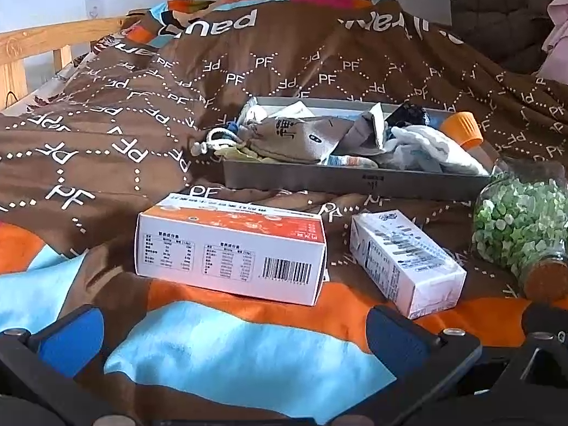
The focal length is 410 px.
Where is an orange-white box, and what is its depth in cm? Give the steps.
Location: (230, 249)
Endpoints: (135, 233), (326, 263)
Apparent span = √((326 − 135)² + (263 − 233)²) = 193 px
Actual span ≈ 12.9 cm
Distance from the camera = focal length × actual span / apparent span = 410 × 12.9 / 193 = 27.4 cm
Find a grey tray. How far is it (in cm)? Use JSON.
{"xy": [350, 179], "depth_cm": 43.0}
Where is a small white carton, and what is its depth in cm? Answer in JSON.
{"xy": [408, 263], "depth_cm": 29.2}
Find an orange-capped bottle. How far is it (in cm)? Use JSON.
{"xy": [463, 129], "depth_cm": 41.7}
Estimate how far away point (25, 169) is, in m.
0.33
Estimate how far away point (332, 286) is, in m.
0.29
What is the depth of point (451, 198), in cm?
41.2
